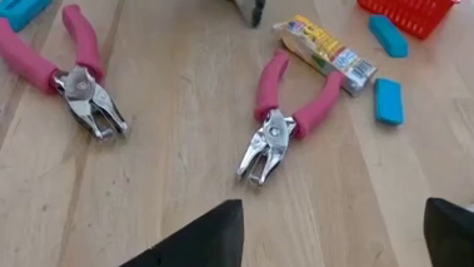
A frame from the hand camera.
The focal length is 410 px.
Which one's nearer to the gripper jaws — the blue Ticonderoga eraser at (26, 0) or the pliers at (74, 84)?
the pliers
How much more forward travel do the fingers need to be level with the yellow packet at (310, 43)?
26.2 centimeters
Which vertical adjustment, up or down in the camera picture, aims the jaws straight at the yellow packet at (310, 43)?
up
